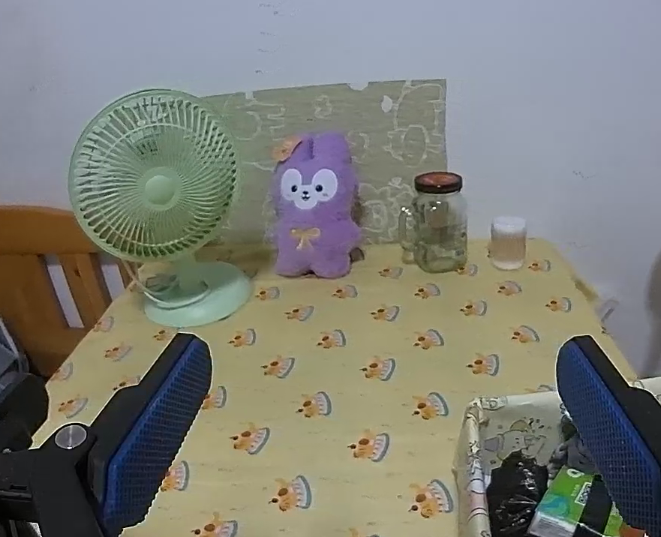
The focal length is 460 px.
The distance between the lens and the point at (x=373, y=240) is 81.6cm.
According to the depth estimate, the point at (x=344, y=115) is 72.2cm from the camera.
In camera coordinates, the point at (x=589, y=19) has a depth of 59.2cm.
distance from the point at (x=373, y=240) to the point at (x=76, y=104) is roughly 62.5cm
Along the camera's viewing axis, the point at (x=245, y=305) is 67.5cm out.
